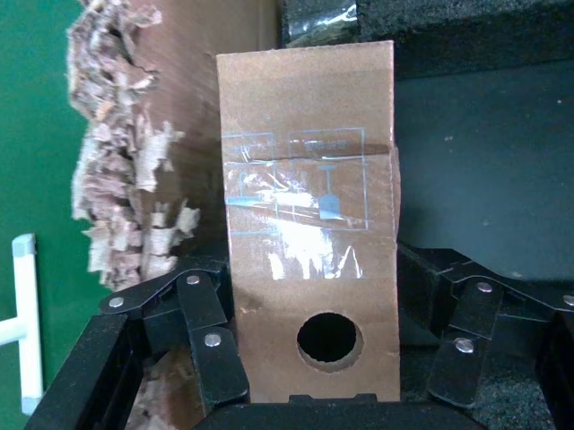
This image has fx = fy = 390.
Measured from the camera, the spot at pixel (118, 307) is 11 cm away.
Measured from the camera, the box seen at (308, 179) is 13 cm away.
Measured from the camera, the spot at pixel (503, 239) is 30 cm away.
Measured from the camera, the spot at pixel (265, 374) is 13 cm away.
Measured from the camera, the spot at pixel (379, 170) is 12 cm away.
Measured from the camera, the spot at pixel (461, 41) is 26 cm away.
